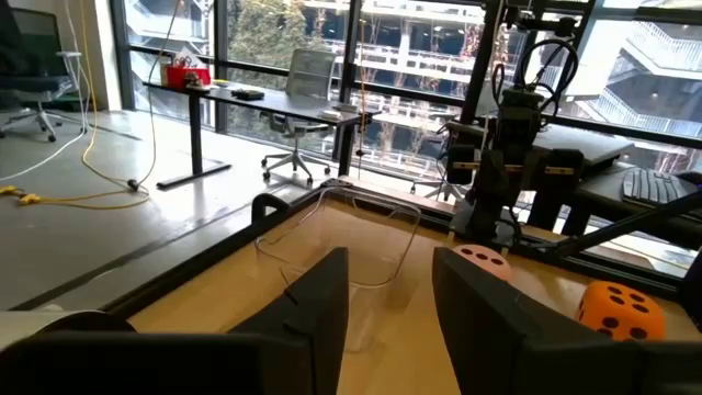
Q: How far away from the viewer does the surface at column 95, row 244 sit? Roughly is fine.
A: Around 80 inches.
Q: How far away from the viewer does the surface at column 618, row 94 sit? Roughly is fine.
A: Around 111 inches.
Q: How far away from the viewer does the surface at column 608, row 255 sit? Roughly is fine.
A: Around 29 inches.
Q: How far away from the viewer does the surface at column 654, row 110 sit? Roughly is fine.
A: Around 109 inches.
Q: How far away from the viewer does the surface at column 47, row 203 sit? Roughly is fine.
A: Around 92 inches.
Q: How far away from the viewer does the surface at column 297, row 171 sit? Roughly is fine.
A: Around 140 inches.
